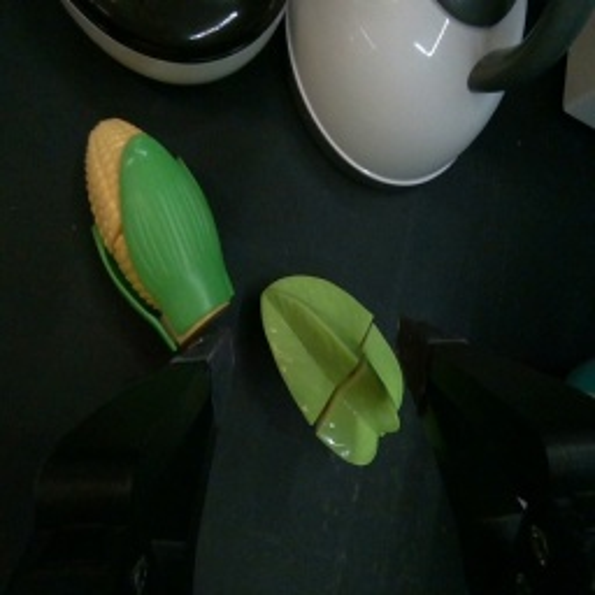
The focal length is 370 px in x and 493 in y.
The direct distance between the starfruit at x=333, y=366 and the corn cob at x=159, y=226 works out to 3.3 in.
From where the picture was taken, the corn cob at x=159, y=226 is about 5.4 in away.
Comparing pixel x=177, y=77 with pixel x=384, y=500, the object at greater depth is pixel x=384, y=500.
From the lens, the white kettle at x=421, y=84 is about 6.1 in away.
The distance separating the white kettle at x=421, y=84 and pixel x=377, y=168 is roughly 1.6 in.
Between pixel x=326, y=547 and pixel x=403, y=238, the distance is 5.3 in.
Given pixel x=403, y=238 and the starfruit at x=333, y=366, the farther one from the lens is pixel x=403, y=238.
